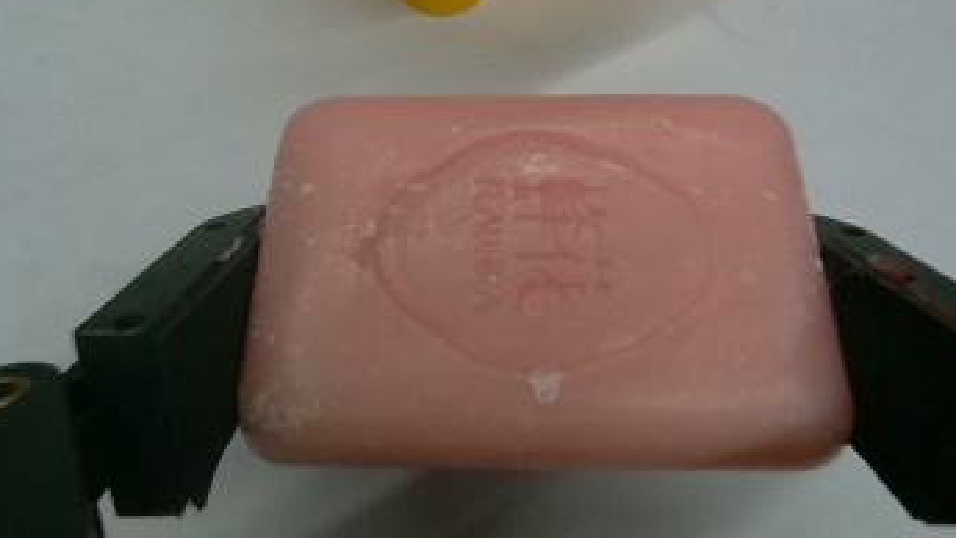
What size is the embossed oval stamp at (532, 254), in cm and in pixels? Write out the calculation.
True size ≈ 3.7 cm
Endpoints: (410, 316), (668, 187)
Size in the image = sqrt((668 - 410)^2 + (316 - 187)^2) = 288 px
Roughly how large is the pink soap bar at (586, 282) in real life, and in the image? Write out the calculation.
True size ≈ 7.2 cm
Endpoints: (259, 282), (824, 282)
Size in the image = 824 - 259 = 565 px
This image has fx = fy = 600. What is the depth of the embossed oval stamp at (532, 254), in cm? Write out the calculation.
Distance = focal length * true size / size in the image = 600 * 3.7 / 288 = 7.7 cm
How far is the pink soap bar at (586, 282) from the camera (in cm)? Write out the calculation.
Distance = focal length * true size / size in the image = 600 * 7.2 / 565 = 7.6 cm
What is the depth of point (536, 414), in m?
0.069
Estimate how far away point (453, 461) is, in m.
0.070
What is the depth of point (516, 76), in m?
0.161
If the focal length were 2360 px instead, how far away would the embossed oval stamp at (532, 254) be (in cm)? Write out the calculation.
Distance = focal length * true size / size in the image = 2360 * 3.7 / 288 = 30.3 cm
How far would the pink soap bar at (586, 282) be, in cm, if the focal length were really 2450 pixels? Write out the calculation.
Distance = focal length * true size / size in the image = 2450 * 7.2 / 565 = 31.2 cm
